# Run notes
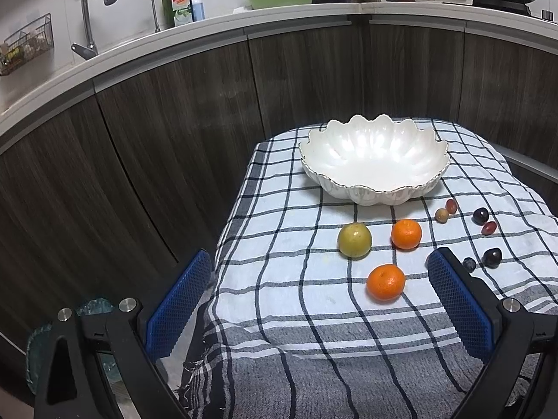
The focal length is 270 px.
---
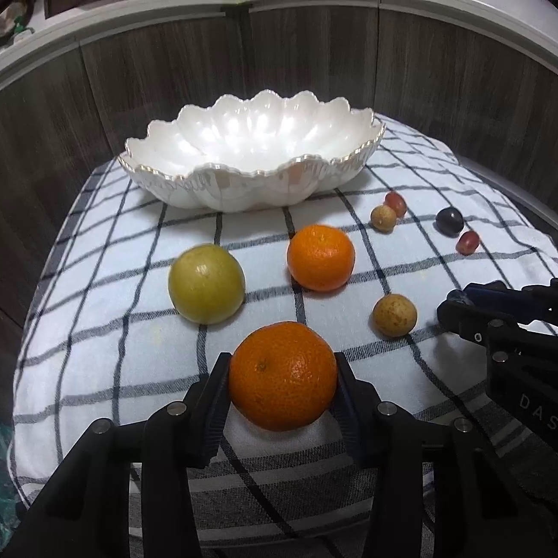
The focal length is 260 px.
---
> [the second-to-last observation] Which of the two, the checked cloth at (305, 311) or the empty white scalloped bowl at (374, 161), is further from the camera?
the empty white scalloped bowl
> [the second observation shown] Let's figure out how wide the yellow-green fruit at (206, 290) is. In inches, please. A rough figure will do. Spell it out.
two inches
